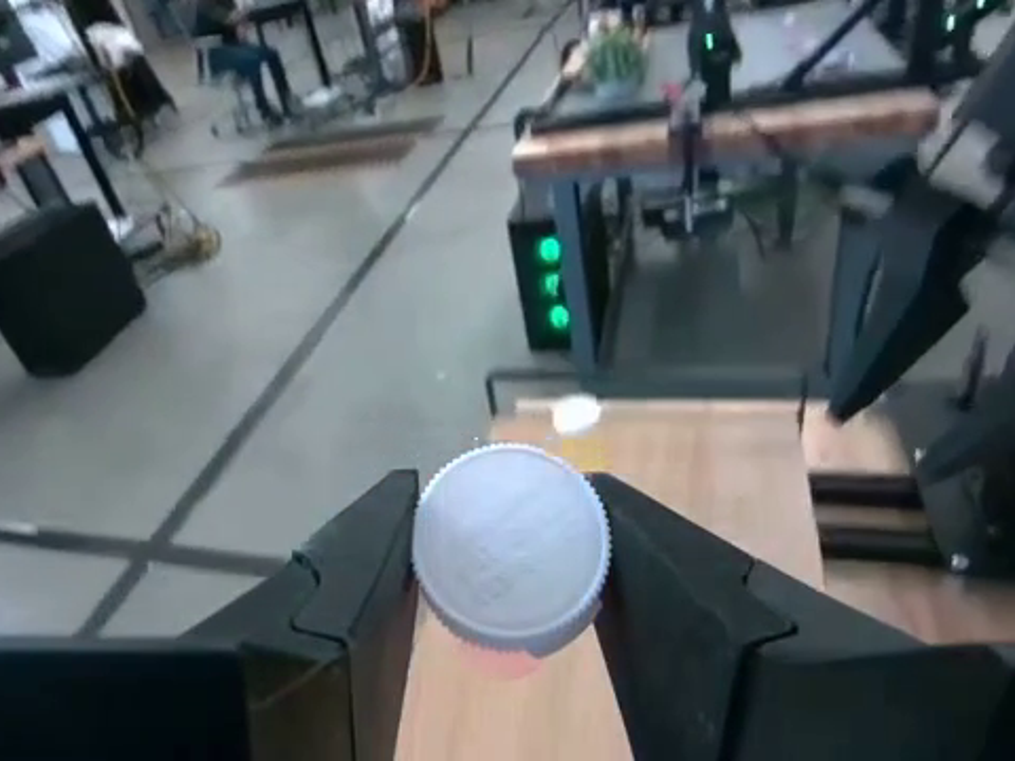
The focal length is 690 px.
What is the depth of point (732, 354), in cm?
198.8
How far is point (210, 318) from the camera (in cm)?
311.2
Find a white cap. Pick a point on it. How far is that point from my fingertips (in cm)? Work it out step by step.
Where the fingertips would meet: pixel (512, 506), depth ≈ 11.0 cm
White cap: pixel (512, 548), depth ≈ 9.0 cm
Ahead = object depth - fingertip depth = 9.0 - 11.0 = -2.0 cm
Right of the fingertips ≈ -0.2 cm
Down from the fingertips ≈ 0.2 cm
Total distance = √(ahead² + right² + down²) = √((-2.0)² + (-0.2)² + 0.2²) = 2.0 cm
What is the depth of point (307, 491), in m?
2.019
